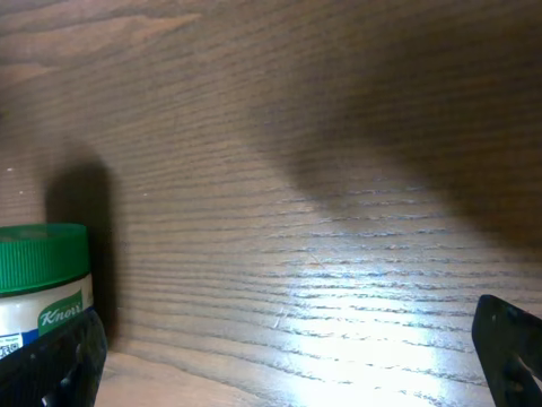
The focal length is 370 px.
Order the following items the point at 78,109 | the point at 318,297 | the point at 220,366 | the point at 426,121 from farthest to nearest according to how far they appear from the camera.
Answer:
1. the point at 78,109
2. the point at 220,366
3. the point at 318,297
4. the point at 426,121

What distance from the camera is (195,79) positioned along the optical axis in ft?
0.563

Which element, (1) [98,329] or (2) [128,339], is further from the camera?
(2) [128,339]

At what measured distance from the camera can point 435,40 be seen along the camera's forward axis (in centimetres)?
12.7

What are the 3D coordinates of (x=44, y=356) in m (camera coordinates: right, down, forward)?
(-0.046, 0.031, 0.075)

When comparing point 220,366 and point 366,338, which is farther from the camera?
point 220,366

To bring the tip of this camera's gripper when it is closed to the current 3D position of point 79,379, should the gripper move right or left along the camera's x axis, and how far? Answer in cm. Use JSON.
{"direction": "left", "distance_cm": 4.7}

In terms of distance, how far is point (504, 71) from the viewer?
11.9 cm

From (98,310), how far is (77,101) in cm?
12.1

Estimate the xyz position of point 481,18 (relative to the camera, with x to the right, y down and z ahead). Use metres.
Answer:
(0.071, -0.062, 0.120)

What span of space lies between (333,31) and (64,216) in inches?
7.24

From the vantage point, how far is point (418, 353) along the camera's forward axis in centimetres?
14.0

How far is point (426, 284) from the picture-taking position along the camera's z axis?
136mm

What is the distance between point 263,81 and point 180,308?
119 mm

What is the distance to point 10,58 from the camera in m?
0.229

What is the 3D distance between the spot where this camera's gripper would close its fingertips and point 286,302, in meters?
0.068

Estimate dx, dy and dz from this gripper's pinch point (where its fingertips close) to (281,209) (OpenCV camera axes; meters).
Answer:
(0.003, -0.032, 0.064)

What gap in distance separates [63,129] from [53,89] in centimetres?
2.4

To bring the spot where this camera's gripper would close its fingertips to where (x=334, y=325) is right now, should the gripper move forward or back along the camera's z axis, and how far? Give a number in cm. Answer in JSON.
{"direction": "forward", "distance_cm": 5.9}

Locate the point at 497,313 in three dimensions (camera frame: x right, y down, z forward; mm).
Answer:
(53, 26, 84)

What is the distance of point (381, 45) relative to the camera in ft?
0.442

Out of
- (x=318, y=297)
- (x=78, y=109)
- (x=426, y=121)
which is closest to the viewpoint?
(x=426, y=121)

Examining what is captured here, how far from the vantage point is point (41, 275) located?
171 mm

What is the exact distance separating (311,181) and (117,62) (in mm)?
122

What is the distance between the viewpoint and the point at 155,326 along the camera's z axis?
19.8 cm

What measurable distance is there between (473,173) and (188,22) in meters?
0.139

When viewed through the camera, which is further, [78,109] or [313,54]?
[78,109]
